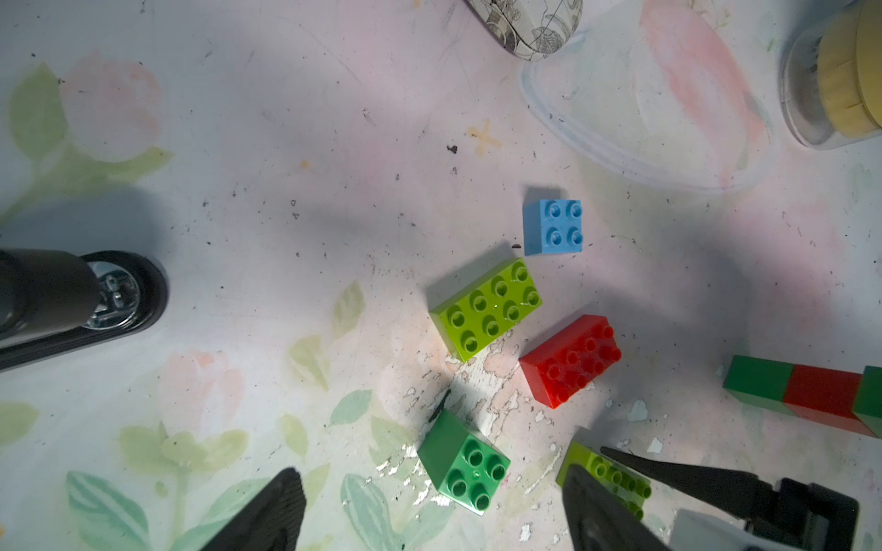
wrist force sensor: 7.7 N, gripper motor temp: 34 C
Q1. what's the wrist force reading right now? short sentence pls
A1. The wrist force sensor reads 7.7 N.

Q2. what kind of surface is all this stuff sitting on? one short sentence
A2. It's a worn, pale surface with a floral and leaf pattern.

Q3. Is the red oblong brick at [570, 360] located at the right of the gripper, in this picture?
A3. Yes

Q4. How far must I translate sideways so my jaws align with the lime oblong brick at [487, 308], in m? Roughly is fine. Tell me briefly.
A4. About 0.03m to the right, I think.

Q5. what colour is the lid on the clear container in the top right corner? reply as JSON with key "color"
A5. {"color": "yellow"}

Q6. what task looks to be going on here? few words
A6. Picking up or sorting toy bricks

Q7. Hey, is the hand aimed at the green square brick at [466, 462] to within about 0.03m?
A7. No

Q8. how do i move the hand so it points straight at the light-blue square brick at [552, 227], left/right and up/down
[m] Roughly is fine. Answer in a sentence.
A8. Jog 0.08m to the right and 0.03m up.

